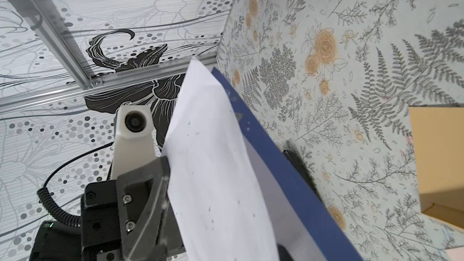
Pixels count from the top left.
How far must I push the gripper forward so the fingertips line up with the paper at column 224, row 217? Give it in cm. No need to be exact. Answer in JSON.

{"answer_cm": 3}

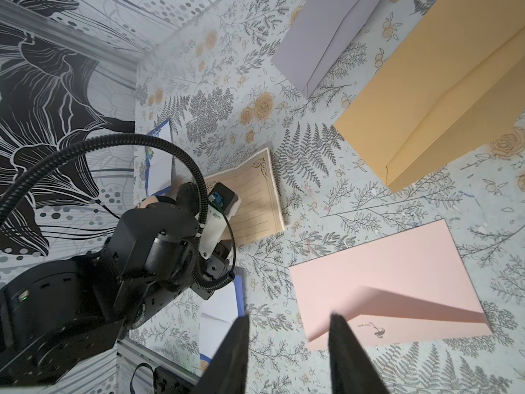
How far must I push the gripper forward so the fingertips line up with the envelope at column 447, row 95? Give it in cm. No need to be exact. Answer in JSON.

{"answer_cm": 23}

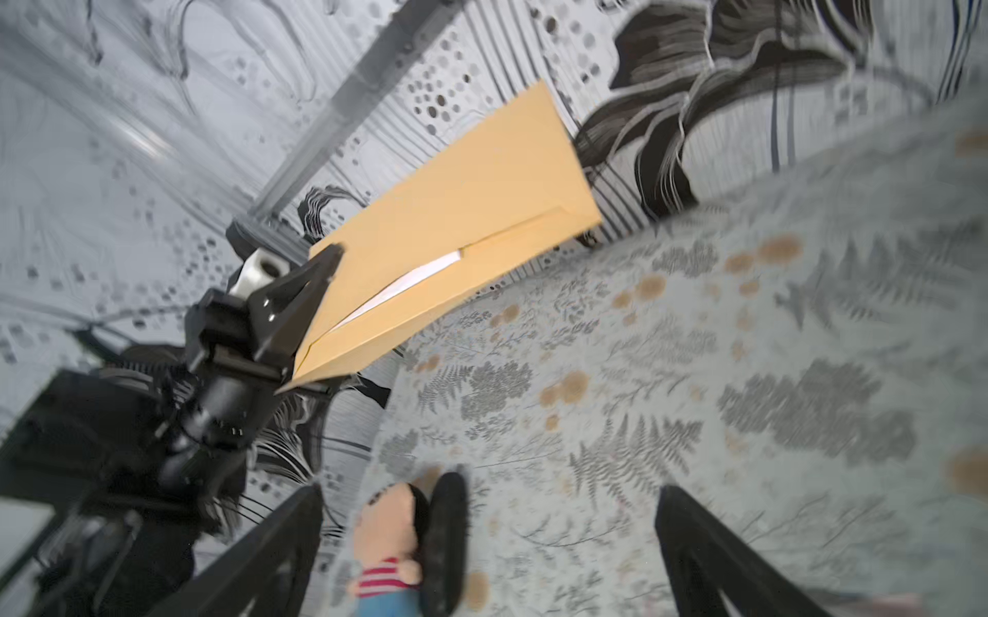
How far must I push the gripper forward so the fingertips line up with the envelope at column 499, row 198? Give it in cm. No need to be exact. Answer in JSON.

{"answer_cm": 14}

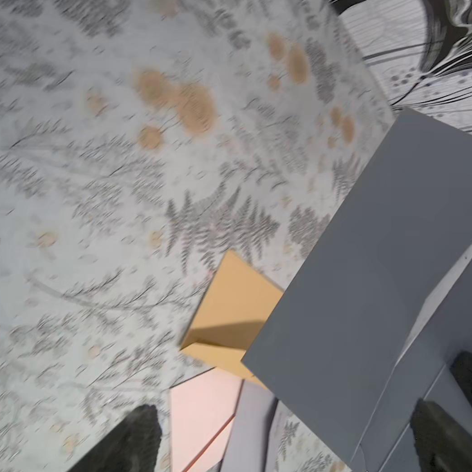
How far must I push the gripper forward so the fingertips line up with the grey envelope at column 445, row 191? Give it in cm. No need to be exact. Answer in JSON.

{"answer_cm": 14}

